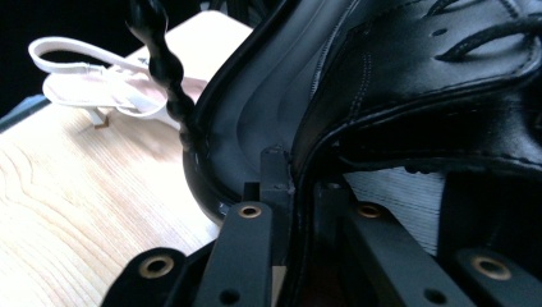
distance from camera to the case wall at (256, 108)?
~20.0 centimetres
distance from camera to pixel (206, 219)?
~27.7 centimetres
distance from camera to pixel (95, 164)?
~30.9 centimetres
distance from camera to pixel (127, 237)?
~26.7 centimetres
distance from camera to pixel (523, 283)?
~5.1 centimetres
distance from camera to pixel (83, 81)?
~28.4 centimetres
